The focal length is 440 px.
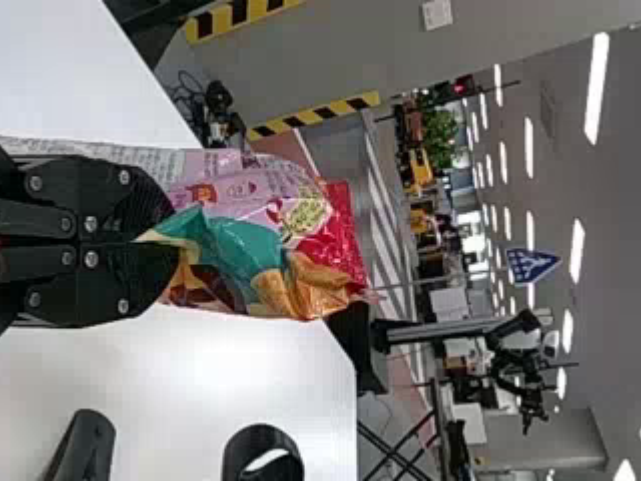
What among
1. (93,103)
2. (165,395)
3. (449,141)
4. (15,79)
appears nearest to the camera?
(15,79)

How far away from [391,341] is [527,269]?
1968 mm

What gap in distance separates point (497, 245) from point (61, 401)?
811.1cm

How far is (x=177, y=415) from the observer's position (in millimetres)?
542

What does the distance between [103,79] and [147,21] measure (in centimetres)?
106.8

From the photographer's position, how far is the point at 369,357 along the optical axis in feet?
10.023

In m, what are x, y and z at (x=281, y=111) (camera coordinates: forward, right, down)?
(2.392, -0.217, -0.713)

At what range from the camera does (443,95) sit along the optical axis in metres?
7.023

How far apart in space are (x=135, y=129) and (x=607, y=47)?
490.9 cm

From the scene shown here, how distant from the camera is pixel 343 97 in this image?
7.609ft

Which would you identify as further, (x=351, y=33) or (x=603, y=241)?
(x=603, y=241)

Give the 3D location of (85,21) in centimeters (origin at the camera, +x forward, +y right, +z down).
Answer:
(44.1, -24.4, -22.7)

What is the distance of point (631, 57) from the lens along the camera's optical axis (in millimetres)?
3744

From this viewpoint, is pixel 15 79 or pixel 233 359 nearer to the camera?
pixel 15 79

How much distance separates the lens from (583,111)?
4821mm

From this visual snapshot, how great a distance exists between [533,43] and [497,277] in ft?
20.361

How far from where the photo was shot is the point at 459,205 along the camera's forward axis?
26.117ft

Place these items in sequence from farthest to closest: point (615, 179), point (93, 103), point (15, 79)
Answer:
1. point (615, 179)
2. point (93, 103)
3. point (15, 79)

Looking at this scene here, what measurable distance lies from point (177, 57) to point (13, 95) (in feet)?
6.167

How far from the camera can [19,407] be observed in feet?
1.192

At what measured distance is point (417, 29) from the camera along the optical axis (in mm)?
2054

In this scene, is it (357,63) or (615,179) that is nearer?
(357,63)

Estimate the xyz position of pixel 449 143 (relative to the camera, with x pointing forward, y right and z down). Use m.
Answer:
(7.574, 2.236, -1.689)
